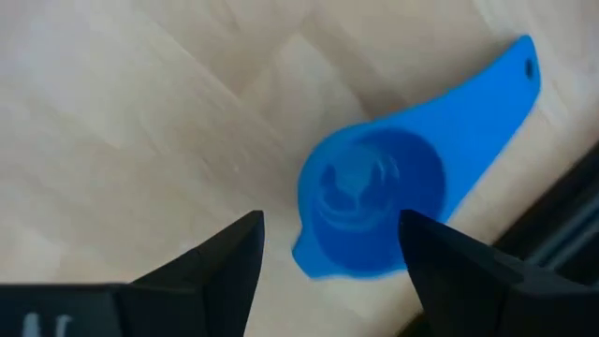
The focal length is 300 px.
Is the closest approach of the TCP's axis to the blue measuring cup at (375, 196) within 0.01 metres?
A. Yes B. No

B

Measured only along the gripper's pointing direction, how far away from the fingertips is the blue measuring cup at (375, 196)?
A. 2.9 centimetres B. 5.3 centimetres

A

